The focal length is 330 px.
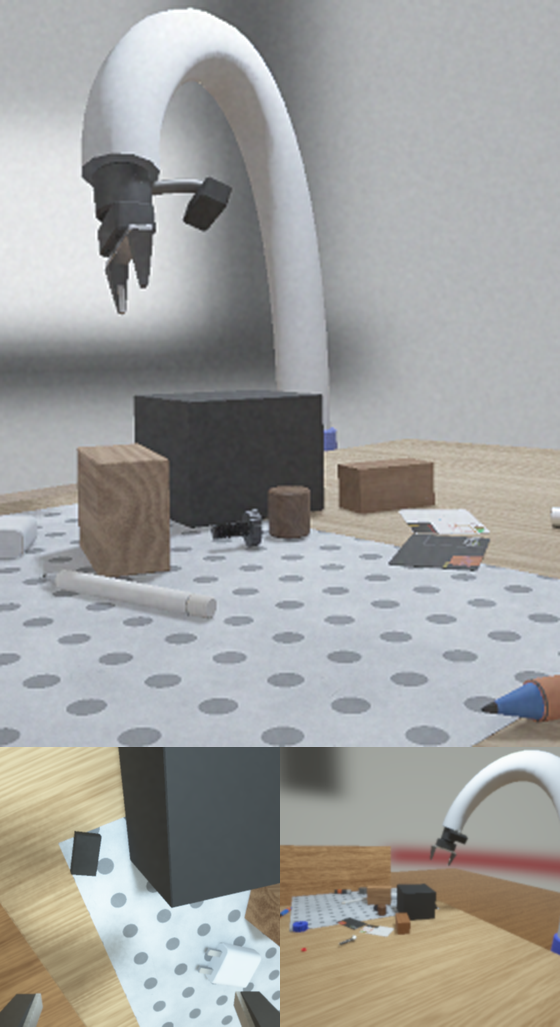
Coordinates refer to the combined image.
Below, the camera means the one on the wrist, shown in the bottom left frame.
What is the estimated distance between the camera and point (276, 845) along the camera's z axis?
20.6 centimetres

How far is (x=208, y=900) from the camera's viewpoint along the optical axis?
0.327m

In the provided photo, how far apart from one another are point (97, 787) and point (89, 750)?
0.027 meters

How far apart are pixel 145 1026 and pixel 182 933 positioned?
0.392ft

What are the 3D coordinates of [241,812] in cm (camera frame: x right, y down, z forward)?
(5.8, -4.2, 19.0)

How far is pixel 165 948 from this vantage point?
334mm

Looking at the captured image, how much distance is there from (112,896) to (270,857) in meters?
0.138

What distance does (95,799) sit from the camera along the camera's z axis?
0.844 feet

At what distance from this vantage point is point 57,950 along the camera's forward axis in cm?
29.9

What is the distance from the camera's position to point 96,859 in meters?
0.264

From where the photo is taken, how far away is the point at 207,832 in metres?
0.188

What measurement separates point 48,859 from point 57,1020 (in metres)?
1.190

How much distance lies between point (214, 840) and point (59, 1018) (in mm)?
1279

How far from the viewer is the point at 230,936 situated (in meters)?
0.353

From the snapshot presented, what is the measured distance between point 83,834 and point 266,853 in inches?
5.19

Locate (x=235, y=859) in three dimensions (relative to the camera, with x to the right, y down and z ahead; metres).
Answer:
(0.057, -0.017, 0.201)

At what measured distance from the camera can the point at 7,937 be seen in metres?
1.100

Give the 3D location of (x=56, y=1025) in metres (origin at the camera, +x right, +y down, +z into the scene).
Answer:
(-0.329, 0.547, 1.303)
